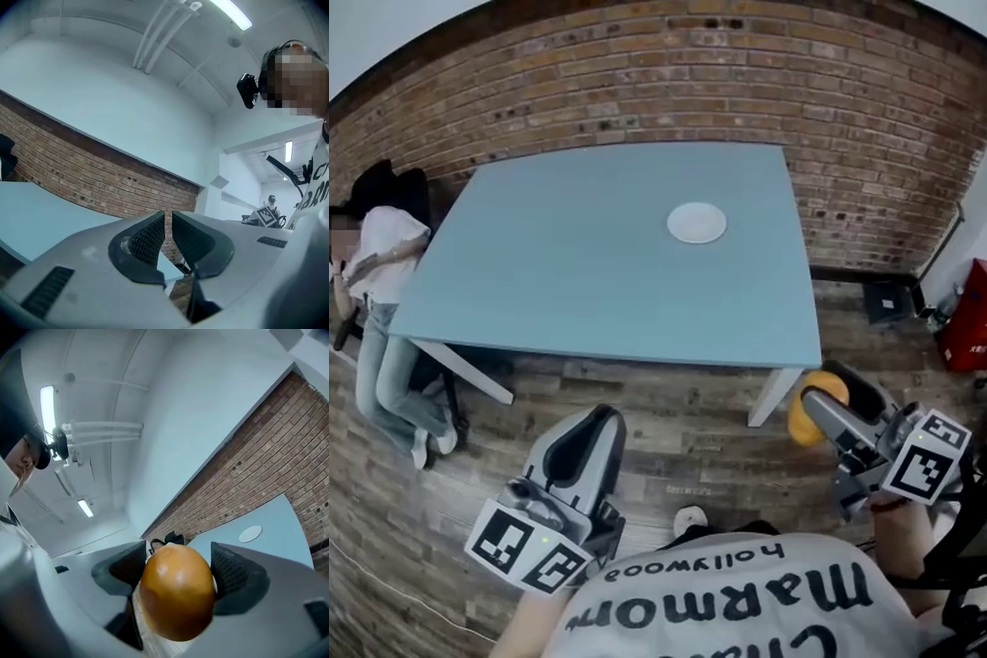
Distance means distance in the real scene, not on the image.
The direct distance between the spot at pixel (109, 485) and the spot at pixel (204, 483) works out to 3.0 metres.
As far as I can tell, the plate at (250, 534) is 0.4 metres from the camera.
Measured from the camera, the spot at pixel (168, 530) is 2.0 metres away.
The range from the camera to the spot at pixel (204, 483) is 1.1 metres.
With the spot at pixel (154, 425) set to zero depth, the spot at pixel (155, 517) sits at 0.7 metres.
